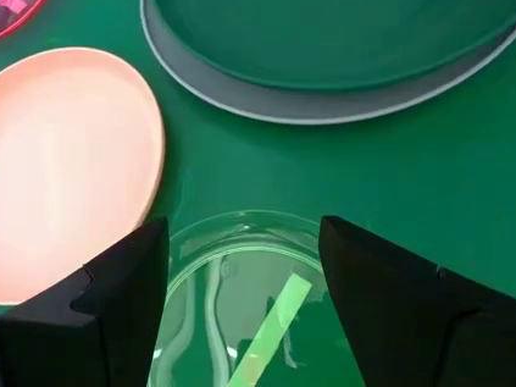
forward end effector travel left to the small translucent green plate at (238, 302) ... 8.0 cm
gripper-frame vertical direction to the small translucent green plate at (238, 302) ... down
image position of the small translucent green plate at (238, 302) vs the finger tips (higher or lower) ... lower
